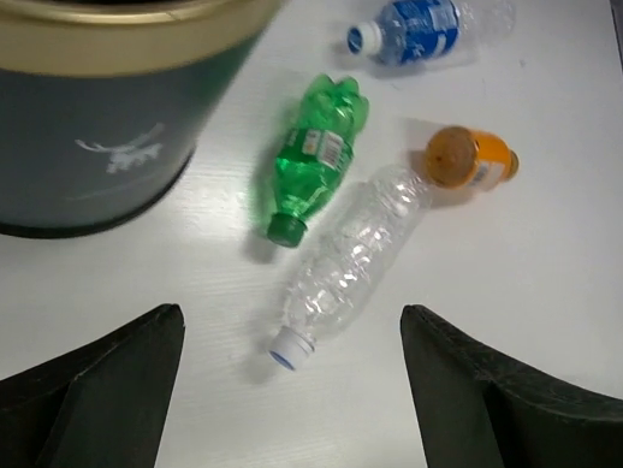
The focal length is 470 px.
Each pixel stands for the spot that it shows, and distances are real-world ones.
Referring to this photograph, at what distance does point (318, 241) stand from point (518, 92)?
1.215ft

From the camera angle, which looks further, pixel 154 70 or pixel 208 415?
pixel 208 415

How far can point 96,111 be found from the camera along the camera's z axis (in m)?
0.167

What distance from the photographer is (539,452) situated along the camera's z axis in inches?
2.41

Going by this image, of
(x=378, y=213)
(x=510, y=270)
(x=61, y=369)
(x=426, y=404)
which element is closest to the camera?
(x=61, y=369)

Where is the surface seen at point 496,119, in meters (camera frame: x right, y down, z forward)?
(0.228, -0.140, 0.588)

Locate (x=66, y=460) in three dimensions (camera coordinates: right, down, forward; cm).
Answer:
(-4.2, 3.9, 7.8)

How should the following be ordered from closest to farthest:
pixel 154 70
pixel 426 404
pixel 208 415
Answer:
1. pixel 426 404
2. pixel 154 70
3. pixel 208 415

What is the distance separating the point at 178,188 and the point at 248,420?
0.200 meters

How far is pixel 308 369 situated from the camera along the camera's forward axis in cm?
41.1

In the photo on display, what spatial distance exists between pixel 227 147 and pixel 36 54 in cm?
29.1

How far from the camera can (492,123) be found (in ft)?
1.914

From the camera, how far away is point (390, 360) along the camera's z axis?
45.2cm

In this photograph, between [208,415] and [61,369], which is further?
[208,415]

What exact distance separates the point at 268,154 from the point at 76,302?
20.4 cm

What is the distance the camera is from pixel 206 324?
37.8cm

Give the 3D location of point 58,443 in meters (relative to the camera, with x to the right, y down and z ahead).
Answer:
(-0.042, 0.035, 0.076)

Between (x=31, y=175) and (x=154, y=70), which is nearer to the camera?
(x=154, y=70)

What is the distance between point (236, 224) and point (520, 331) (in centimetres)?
35.6

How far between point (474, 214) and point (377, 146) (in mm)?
145

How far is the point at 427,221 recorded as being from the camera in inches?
19.94

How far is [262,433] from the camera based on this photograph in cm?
38.1

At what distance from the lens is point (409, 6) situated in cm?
47.5
